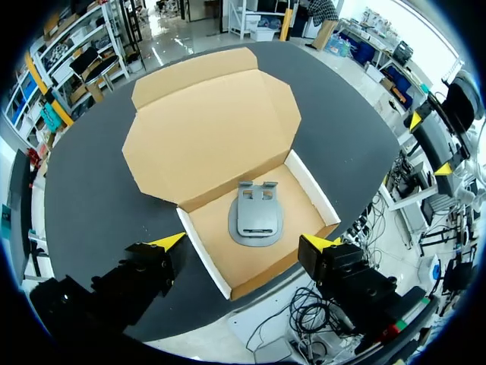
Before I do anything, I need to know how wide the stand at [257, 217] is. 8.3 centimetres
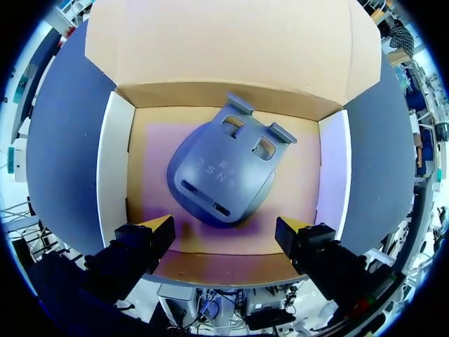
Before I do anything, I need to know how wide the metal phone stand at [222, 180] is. 7.9 centimetres
